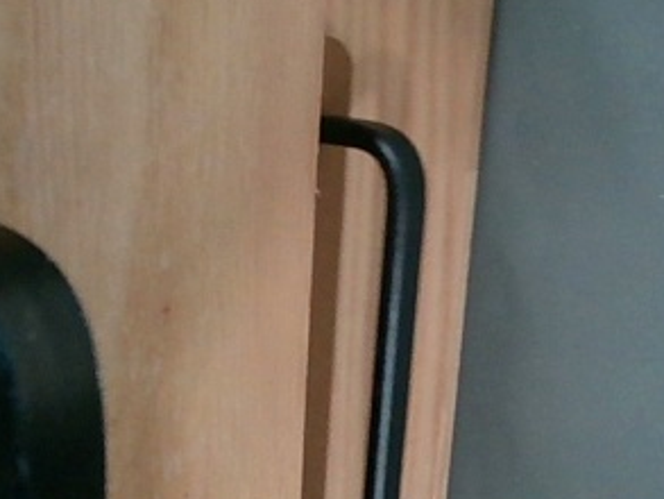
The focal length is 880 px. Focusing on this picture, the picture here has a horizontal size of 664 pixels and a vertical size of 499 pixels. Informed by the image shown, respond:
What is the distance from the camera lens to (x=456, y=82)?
1.070 feet

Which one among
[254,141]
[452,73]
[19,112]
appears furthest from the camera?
[452,73]

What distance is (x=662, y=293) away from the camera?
0.333 m

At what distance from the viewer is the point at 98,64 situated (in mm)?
159

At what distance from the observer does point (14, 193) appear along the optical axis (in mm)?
147

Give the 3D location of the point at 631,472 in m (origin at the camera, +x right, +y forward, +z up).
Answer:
(0.125, 0.352, -0.094)

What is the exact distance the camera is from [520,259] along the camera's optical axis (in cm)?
36.3

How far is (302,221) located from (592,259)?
0.555ft

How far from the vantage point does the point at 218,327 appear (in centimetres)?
19.6

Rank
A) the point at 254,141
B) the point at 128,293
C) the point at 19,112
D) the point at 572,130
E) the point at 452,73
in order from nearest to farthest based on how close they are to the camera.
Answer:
1. the point at 19,112
2. the point at 128,293
3. the point at 254,141
4. the point at 452,73
5. the point at 572,130

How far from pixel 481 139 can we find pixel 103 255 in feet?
0.753

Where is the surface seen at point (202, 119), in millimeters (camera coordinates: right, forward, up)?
(-26, 185, 27)

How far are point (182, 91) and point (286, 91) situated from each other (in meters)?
0.036

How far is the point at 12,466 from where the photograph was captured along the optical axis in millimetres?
104

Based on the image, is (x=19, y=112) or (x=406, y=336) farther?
(x=406, y=336)

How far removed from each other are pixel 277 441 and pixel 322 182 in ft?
0.240

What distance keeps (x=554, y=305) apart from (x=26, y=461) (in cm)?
28.5

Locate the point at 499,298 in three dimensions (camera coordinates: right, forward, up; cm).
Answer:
(7.2, 37.1, -2.1)

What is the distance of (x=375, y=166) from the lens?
26.8cm

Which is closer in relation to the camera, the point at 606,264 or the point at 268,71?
the point at 268,71

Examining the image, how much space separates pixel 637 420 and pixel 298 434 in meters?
0.180

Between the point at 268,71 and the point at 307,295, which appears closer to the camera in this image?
the point at 268,71

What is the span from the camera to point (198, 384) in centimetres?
19.2
